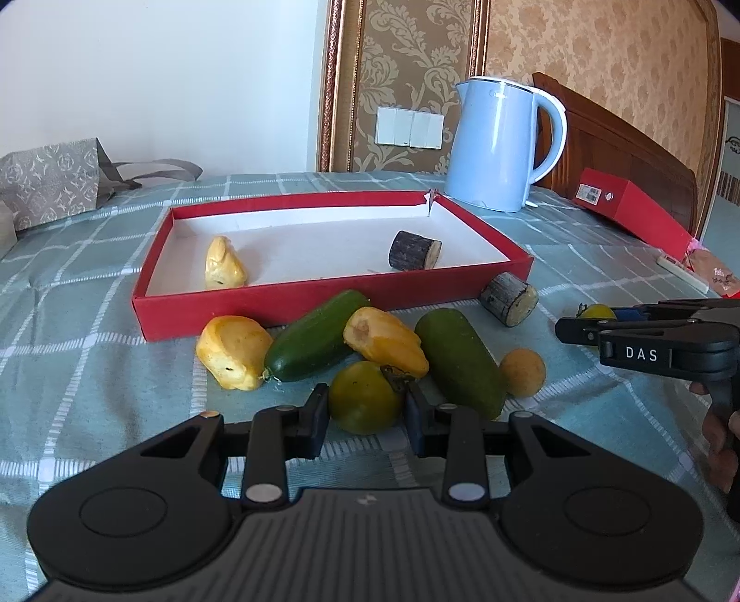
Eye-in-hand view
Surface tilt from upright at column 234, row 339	64 degrees
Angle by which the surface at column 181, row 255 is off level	4 degrees
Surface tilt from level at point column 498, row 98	88 degrees
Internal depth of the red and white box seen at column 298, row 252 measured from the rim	3.2 cm
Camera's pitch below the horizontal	32 degrees
